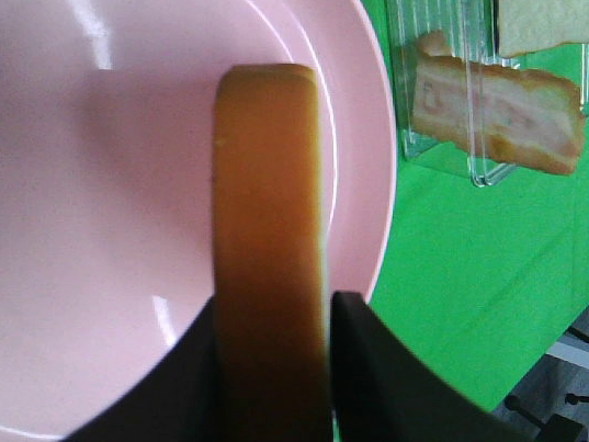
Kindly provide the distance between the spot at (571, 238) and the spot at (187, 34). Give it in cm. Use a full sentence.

Taking depth into account, the spot at (571, 238) and the spot at (187, 34) are 42.2 centimetres apart.

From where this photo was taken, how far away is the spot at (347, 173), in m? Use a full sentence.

From the lens, the spot at (347, 173) is about 0.246 metres away.

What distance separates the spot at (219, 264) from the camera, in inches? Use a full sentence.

The camera is separated from the spot at (219, 264) by 3.4 inches.

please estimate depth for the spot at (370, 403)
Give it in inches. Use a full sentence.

The z-distance from the camera to the spot at (370, 403) is 3.3 inches.

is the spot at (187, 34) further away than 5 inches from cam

Yes.

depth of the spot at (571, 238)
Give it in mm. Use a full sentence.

Seen from the camera, the spot at (571, 238) lies at a depth of 488 millimetres.

